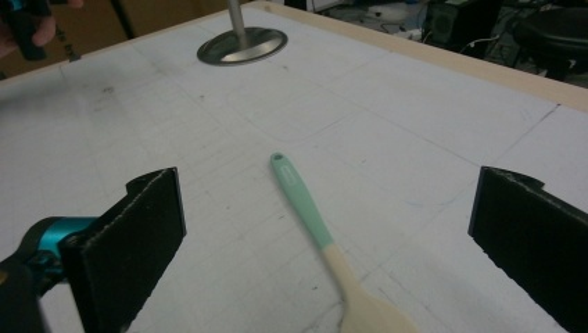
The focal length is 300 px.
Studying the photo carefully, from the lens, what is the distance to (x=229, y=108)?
34.5cm

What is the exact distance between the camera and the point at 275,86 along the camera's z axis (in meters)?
0.37

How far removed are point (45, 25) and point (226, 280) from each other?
0.38 metres

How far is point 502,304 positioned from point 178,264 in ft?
0.66

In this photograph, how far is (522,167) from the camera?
0.24 m

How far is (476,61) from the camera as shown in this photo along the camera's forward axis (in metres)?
0.37

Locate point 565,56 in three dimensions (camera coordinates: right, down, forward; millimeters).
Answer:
(774, -316, 851)

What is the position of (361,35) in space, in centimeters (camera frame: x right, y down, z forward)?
(10.5, -20.2, 46.0)

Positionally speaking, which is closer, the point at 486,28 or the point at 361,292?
the point at 361,292

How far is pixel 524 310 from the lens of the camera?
164 mm

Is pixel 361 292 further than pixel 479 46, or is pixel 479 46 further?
pixel 479 46

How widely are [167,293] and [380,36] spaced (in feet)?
1.41

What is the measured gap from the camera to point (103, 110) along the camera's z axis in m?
0.39

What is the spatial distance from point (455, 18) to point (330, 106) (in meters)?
1.44

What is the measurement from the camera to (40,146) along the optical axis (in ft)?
1.12

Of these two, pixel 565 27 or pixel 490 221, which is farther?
pixel 565 27

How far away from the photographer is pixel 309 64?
403 millimetres
